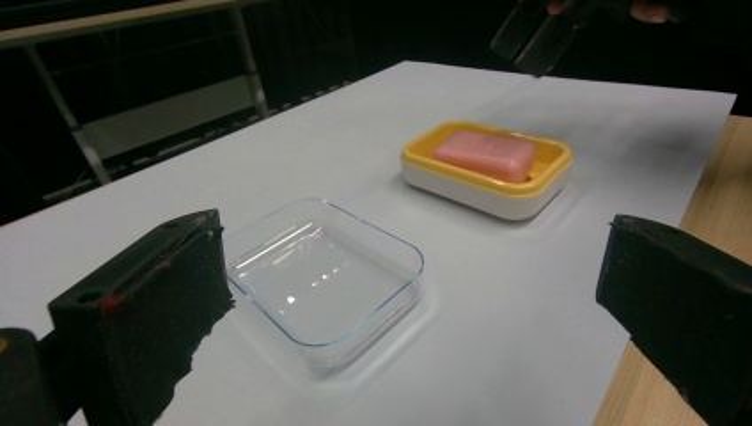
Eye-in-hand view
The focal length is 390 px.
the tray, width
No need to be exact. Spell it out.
one hundred six millimetres
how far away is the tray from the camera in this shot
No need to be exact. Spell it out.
two hundred seventy-five millimetres
